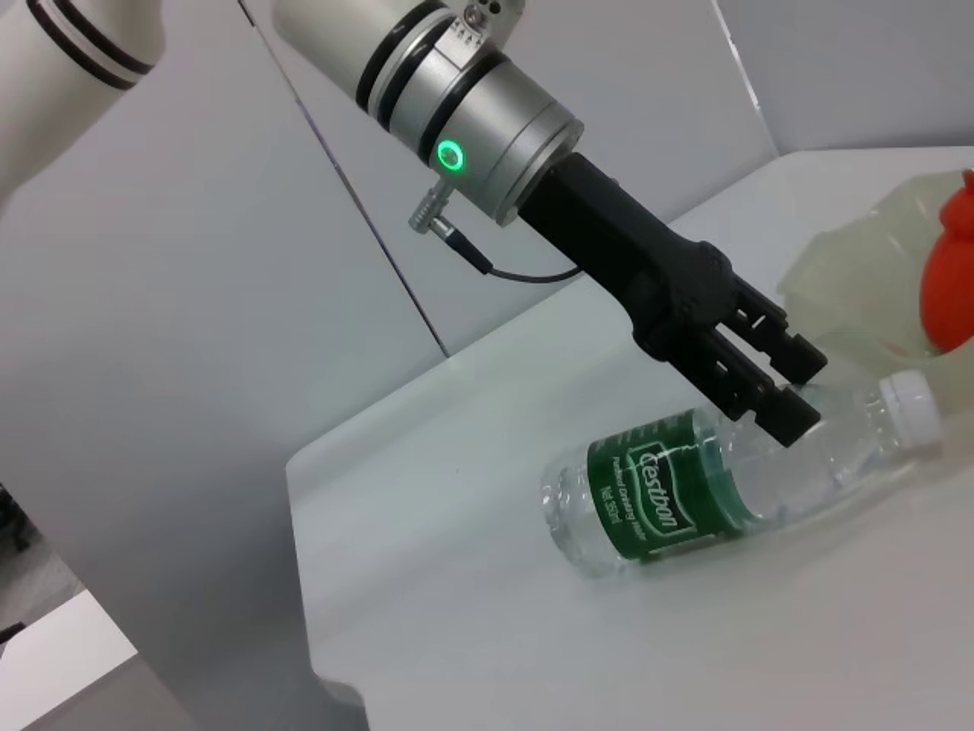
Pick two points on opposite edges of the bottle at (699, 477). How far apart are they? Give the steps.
Real size ≈ 18.0 cm
Edges: (546, 521), (937, 411)
Size in the image = √((937 - 546)² + (521 - 411)²) = 406 px
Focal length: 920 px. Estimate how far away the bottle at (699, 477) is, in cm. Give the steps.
Distance = focal length · real size / size in the image = 920 · 18.0 / 406 = 40.8 cm
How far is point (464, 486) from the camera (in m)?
0.635
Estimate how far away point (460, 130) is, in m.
0.385
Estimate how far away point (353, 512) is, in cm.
69.0
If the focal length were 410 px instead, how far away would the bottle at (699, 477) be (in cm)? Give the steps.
Distance = focal length · real size / size in the image = 410 · 18.0 / 406 = 18.2 cm
